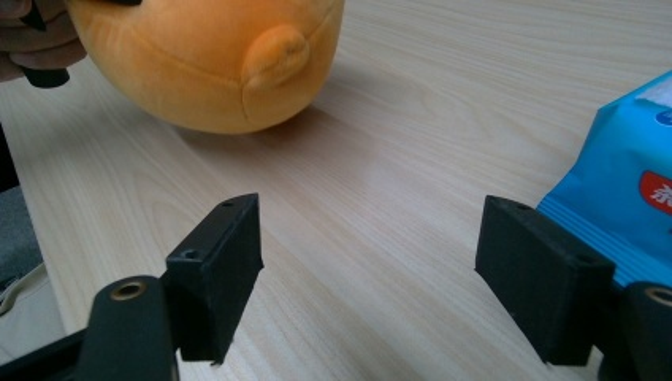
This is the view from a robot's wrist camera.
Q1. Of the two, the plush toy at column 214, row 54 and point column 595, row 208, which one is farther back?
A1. The plush toy at column 214, row 54.

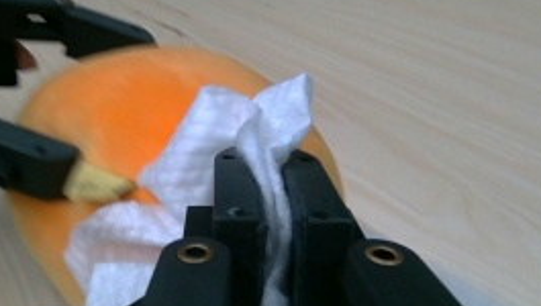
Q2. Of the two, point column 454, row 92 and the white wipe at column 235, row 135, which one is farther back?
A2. Point column 454, row 92.

